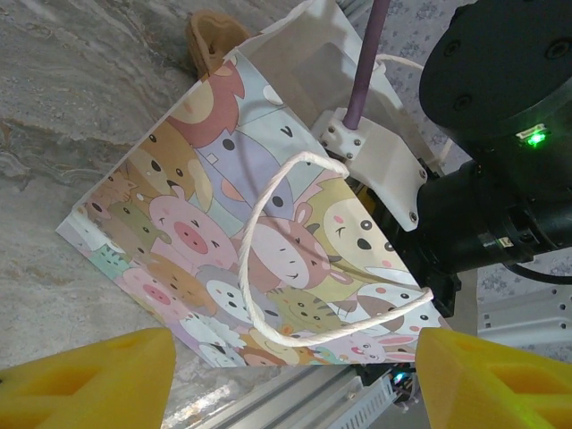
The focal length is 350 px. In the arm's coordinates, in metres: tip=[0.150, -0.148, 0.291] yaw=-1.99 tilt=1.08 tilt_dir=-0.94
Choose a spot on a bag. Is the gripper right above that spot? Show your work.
Bag: at (159, 225)
Spot straight below the gripper: (62, 363)
Offset right in the picture ≈ 0.010 m
Offset up in the picture ≈ 0.083 m
Picture right, in the arm's axes = (cos(yaw), sin(yaw)) = (cos(-1.99), sin(-1.99)) = (-0.407, -0.913)
Picture up, in the arm's axes = (-sin(yaw), cos(yaw)) = (0.913, -0.407)
Move = offset right × picture right + offset up × picture up = 0.010 × (-0.407, -0.913) + 0.083 × (0.913, -0.407) = (0.072, -0.043) m
Goal = tip + move = (0.150, -0.148) + (0.072, -0.043) = (0.222, -0.191) m
Length of the move = √(0.072² + (-0.043)²) = 0.084 m
Lined up (within 0.02 m)? 0.084 ≥ 0.02, so no
